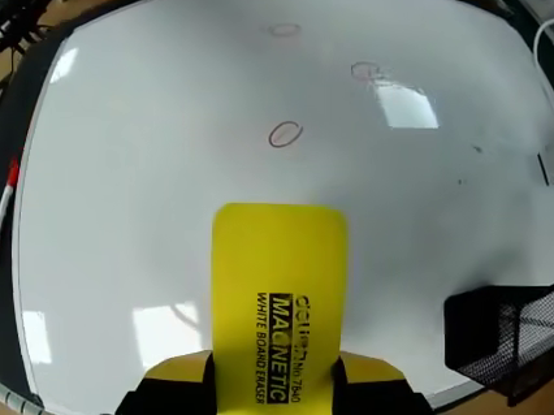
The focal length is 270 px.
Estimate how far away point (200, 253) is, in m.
0.22
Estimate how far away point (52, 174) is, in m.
0.24
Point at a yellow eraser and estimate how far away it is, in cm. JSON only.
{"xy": [277, 268], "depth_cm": 8.9}
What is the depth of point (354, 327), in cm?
21.2
